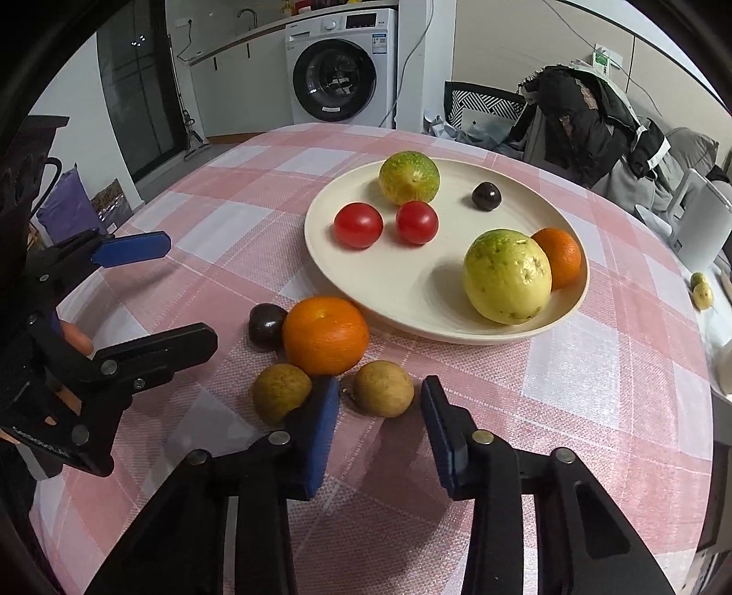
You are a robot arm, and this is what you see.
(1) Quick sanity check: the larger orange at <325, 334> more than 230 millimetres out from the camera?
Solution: no
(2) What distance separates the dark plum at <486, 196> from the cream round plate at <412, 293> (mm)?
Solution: 116
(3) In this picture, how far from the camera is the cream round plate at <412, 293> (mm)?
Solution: 160
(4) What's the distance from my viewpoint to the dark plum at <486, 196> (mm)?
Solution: 201
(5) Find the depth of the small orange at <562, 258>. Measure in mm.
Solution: 132
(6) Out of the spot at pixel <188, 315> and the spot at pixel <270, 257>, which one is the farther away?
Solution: spot at pixel <270, 257>
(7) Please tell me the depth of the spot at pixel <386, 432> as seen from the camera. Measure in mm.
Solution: 116
